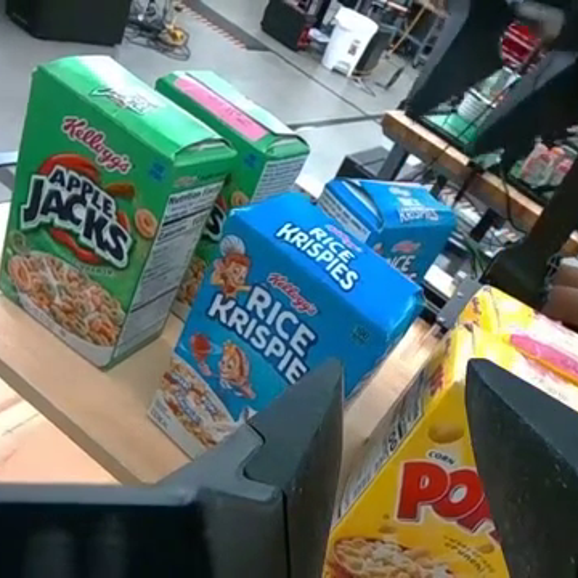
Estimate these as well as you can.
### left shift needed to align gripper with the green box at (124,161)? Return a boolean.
true

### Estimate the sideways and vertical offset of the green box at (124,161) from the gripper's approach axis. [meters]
left 0.107 meters and up 0.034 meters

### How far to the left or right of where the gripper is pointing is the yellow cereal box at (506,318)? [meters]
right 0.050 meters

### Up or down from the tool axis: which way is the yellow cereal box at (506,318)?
down

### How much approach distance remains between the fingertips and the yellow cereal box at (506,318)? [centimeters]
around 10.9 centimeters

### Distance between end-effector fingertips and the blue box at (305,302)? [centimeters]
around 8.6 centimeters

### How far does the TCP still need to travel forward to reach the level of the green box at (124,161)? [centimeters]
around 11.6 centimeters

